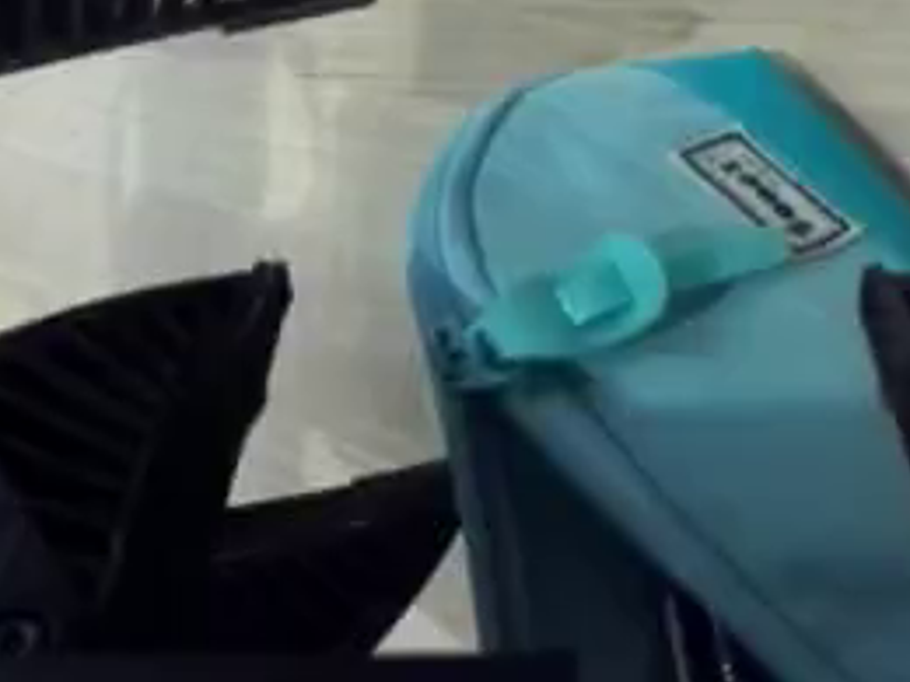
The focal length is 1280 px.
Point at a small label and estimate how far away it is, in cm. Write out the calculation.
Position in the image: (729, 162)
Endpoints: (703, 140), (833, 247)
Size in the image = √((833 - 703)² + (247 - 140)²) = 168 px
Physical size ≈ 3.3 cm
Distance = focal length × physical size / size in the image = 1280 × 3.3 / 168 = 25.1 cm
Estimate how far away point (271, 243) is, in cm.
38.6
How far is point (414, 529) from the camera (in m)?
0.244
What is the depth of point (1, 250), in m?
0.467
